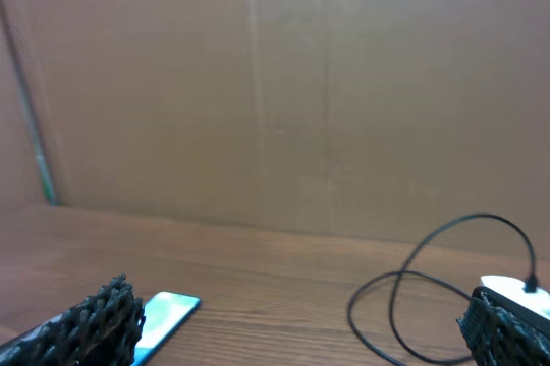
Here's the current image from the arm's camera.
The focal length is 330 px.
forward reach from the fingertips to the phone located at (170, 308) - 0.276 m
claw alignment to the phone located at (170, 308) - 0.198 m left and 0.287 m down
